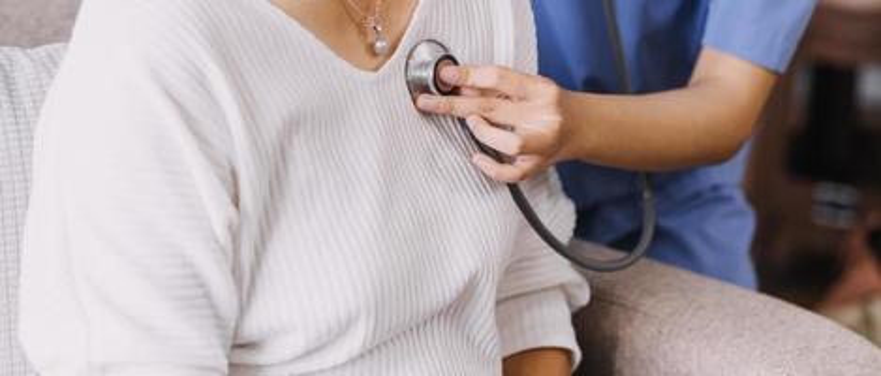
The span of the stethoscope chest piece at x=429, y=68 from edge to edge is 0.05 m.
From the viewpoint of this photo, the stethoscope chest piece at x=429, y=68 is 1.41 m away.
